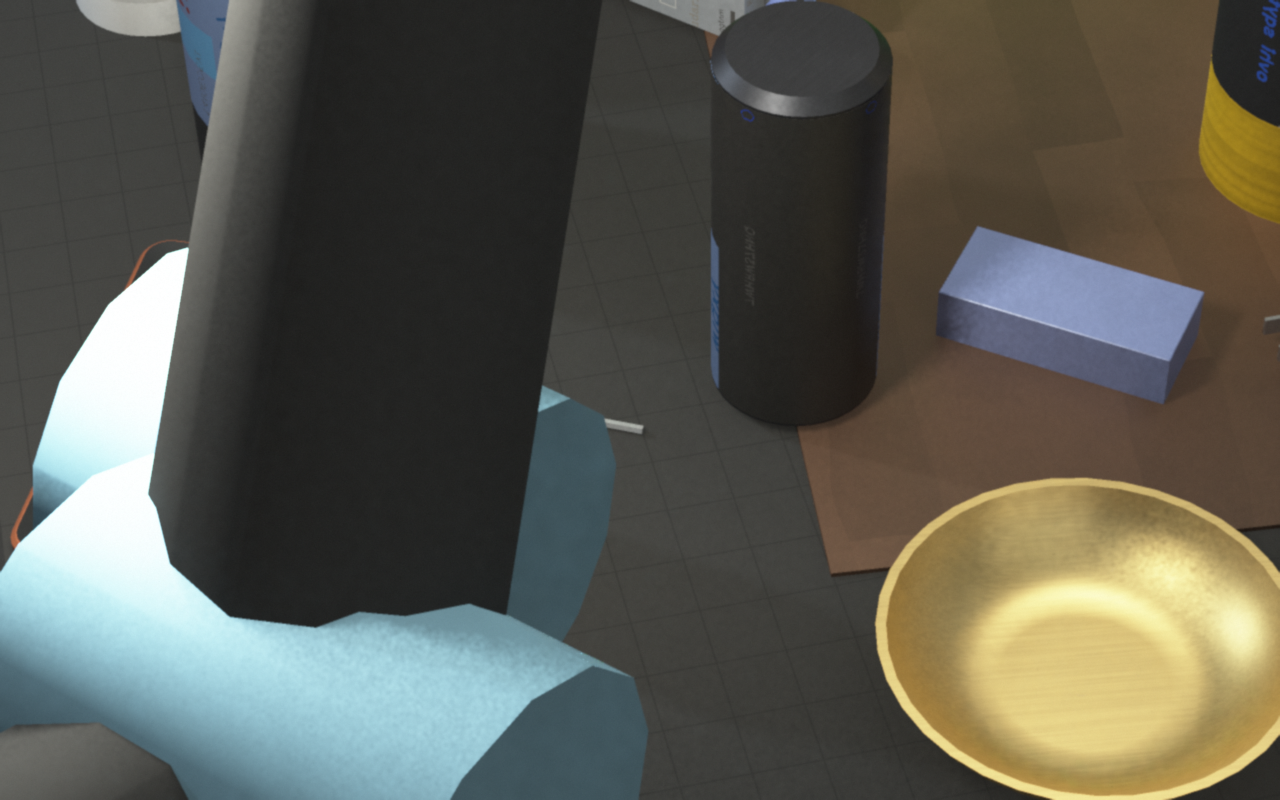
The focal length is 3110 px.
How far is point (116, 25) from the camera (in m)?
1.131
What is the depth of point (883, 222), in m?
0.943
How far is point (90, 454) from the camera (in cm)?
66.7
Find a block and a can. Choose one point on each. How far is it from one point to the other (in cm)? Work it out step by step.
Block: pixel (1069, 314), depth ≈ 98.8 cm
Can: pixel (798, 210), depth ≈ 91.3 cm
Difference in the image plane ≈ 9.4 cm
Depth difference = 98.8 − 91.3 = 7.5 cm
Total distance = √(difference in the image plane² + depth difference²) = √(9.4² + 7.5²) = 12.0 cm
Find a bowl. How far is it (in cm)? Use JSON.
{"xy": [1086, 640], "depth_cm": 91.5}
